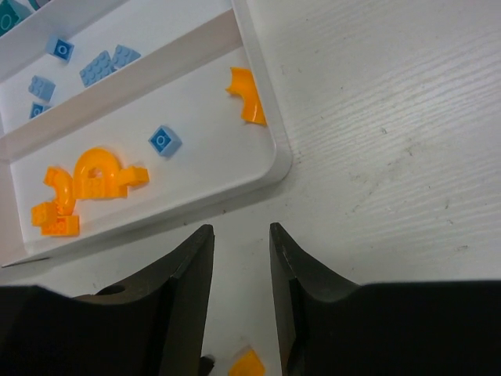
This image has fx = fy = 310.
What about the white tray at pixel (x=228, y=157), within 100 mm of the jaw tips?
Yep.
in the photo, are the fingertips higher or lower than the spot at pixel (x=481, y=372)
Higher.
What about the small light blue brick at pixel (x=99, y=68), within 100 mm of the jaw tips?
Nope.
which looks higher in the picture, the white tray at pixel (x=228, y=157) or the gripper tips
The white tray at pixel (x=228, y=157).
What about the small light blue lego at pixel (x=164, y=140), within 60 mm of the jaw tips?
Nope.
